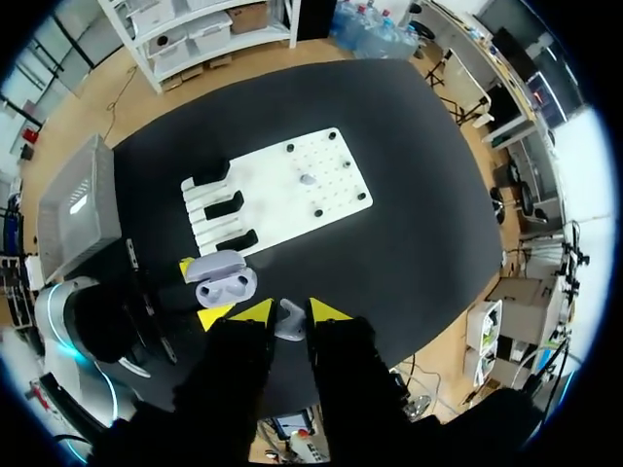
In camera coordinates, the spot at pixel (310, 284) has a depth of 319 millimeters.
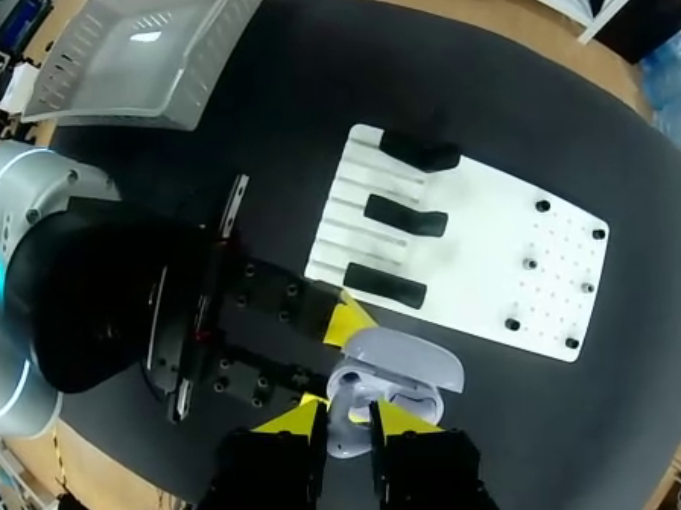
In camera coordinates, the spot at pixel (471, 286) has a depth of 274 millimeters.
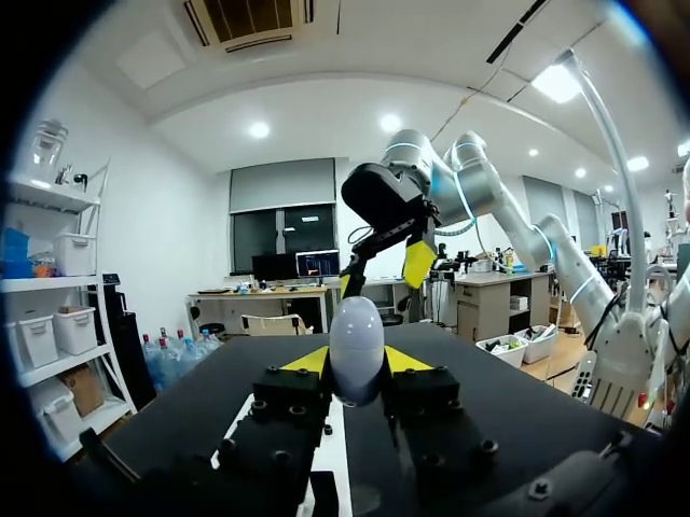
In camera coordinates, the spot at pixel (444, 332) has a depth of 601 millimeters.
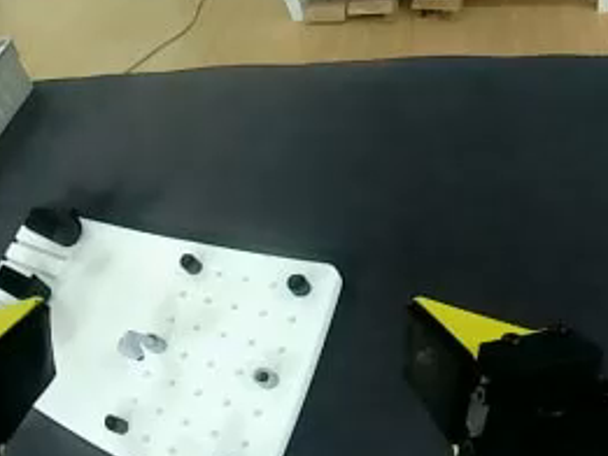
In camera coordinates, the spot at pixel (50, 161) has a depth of 459 millimeters.
